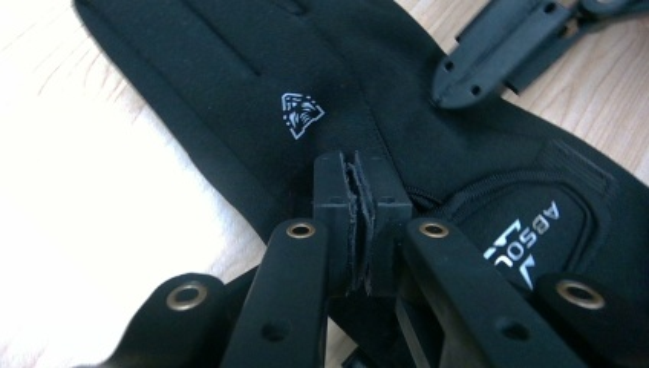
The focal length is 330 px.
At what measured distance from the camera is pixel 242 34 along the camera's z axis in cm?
12.0

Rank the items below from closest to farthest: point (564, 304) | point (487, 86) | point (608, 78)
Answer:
point (564, 304) → point (487, 86) → point (608, 78)

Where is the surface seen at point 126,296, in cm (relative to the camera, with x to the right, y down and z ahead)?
(-6.4, 3.6, 10.7)

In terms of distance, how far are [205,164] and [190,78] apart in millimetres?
32

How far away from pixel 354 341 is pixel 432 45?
103 mm

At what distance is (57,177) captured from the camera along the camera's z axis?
11.7 centimetres

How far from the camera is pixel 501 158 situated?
9.9cm

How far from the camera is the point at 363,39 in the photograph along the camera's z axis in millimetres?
122

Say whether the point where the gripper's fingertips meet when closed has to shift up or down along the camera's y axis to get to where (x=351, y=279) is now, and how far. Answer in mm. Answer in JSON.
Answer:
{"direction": "down", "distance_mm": 21}

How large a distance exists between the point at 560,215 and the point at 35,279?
16.5 cm

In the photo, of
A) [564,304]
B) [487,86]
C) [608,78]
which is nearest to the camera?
[564,304]

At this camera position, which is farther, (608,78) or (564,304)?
(608,78)

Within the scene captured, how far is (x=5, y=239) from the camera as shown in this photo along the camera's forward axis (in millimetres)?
109

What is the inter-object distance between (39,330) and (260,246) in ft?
0.235

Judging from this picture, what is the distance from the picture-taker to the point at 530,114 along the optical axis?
4.42 inches

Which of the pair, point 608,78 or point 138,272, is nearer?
point 138,272

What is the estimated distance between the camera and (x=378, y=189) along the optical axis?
0.080m

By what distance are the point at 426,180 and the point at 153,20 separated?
115mm

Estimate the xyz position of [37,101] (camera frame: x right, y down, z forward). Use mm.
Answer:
(-109, -31, 125)

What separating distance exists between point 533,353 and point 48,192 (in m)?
0.144

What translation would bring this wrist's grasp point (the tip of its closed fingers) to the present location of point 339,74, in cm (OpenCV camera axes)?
(-0.5, -4.0, 0.5)

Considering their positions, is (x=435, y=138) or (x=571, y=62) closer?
(x=435, y=138)

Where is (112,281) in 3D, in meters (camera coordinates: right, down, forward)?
(-0.070, 0.032, 0.108)

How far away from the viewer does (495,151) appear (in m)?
0.102

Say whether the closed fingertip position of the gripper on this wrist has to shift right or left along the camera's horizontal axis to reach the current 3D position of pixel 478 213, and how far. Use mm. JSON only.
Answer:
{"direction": "right", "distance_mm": 32}

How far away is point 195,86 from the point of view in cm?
11.5

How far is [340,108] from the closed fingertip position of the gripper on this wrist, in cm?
2.7
